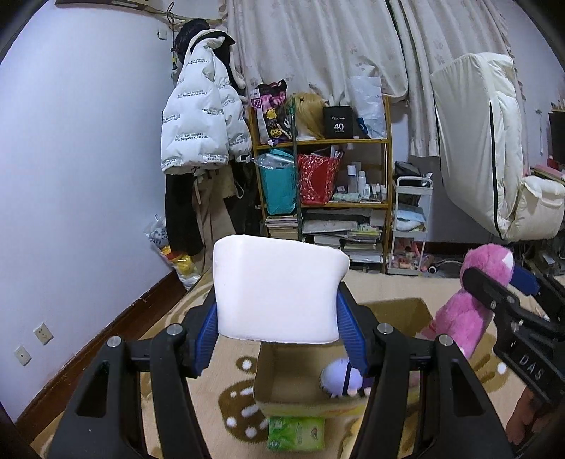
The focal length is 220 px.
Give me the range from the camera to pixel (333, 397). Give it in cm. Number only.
23.7
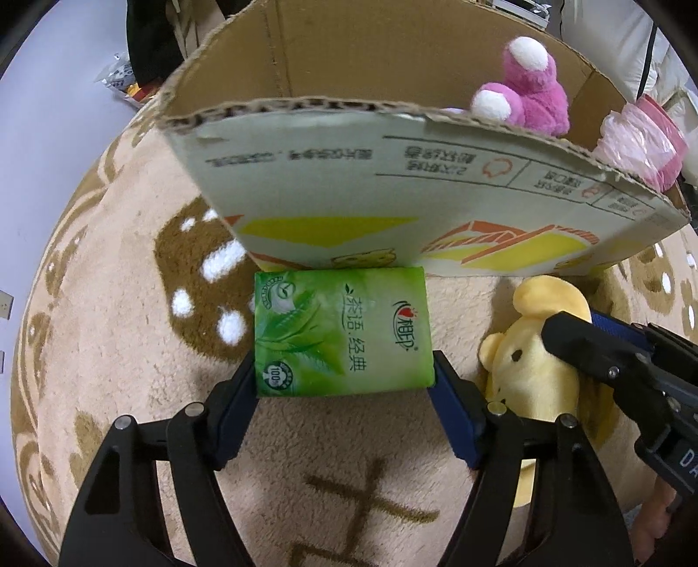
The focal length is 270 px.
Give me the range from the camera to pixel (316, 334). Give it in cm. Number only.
10.0
